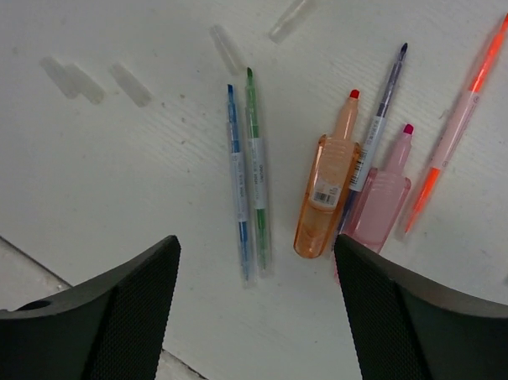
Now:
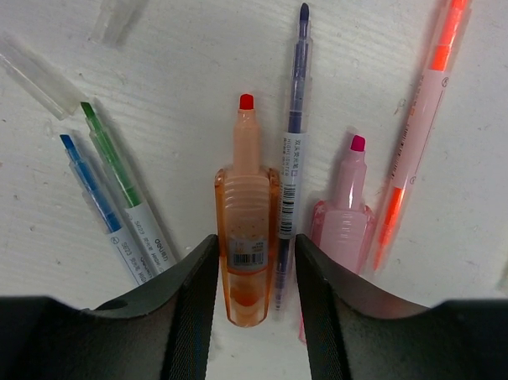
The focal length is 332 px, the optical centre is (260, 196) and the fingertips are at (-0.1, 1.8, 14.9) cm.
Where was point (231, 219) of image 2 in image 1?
[322, 165]
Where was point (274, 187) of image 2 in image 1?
[355, 153]
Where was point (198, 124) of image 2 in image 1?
[314, 100]
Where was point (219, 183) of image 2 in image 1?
[322, 140]
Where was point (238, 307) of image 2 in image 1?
[303, 236]
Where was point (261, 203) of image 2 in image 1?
[344, 160]
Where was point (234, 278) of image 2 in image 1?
[309, 211]
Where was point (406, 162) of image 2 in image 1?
[442, 150]
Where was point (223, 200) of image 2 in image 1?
[321, 151]
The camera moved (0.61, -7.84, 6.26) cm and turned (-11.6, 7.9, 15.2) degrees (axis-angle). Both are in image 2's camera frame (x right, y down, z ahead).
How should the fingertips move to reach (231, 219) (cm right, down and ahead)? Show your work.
In image 1: (322, 165)
Lens distortion: small
Corrected for the turn = (322, 165) rotated by (11.6, -7.9, -15.2) degrees = (258, 87)
Disparity in y = 87 - 219 = -132 px
Pixels from centre = 87 - 196 = -109 px
Depth = (focal length · move down - pixels from centre · move ahead) / disparity = (332 · (-7.84) - (-109) · 6.26) / (-132) = (-2602.88 - (-682.34)) / (-132) = -1920.54 / (-132) = 14.5 cm
Right of the camera = (x - centre x) · depth / focal length = (231 - 260) · 14.5 / 332 = -1.3 cm
Down from the camera = (y - centre y) · depth / focal length = (219 - 196) · 14.5 / 332 = 1.0 cm
From the fingertips = (right, down, depth) - fingertips = (-1.3, 1.0, 14.5) - (-0.1, 1.8, 14.9) = (-1.2, -0.8, -0.4) cm
If I closed now, would that point be between the fingertips? yes
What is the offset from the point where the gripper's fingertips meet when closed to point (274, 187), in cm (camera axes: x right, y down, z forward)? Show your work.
In image 1: (355, 153)
Lens distortion: small
Corrected for the turn = (355, 153) rotated by (11.6, -7.9, -15.2) degrees = (287, 66)
Disparity in y = 66 - 187 = -121 px
Pixels from centre = 66 - 196 = -130 px
Depth = (focal length · move down - pixels from centre · move ahead) / disparity = (332 · (-7.84) - (-130) · 6.26) / (-121) = (-2602.88 - (-813.8)) / (-121) = -1789.08 / (-121) = 14.8 cm
Right of the camera = (x - centre x) · depth / focal length = (274 - 260) · 14.8 / 332 = 0.6 cm
Down from the camera = (y - centre y) · depth / focal length = (187 - 196) · 14.8 / 332 = -0.4 cm
From the fingertips = (right, down, depth) - fingertips = (0.6, -0.4, 14.8) - (-0.1, 1.8, 14.9) = (0.7, -2.2, -0.1) cm
If I closed now, would that point be between the fingertips? no
